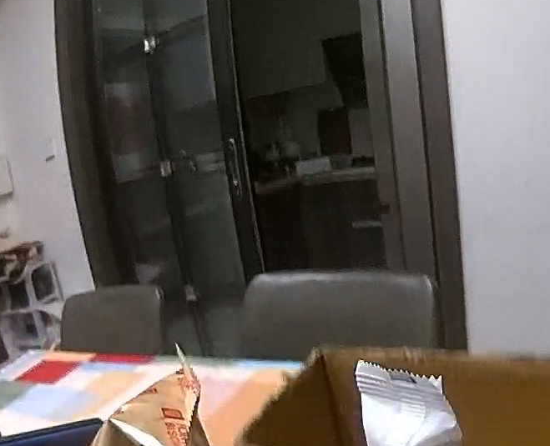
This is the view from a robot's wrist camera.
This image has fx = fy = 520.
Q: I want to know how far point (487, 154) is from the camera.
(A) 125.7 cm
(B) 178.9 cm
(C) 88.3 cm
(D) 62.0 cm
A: A
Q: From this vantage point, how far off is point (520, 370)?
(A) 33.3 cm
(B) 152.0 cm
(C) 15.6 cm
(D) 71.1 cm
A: A
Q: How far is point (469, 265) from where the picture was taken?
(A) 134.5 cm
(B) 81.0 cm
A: A
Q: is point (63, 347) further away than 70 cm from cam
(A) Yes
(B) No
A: A
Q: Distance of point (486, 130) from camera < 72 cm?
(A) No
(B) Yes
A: A
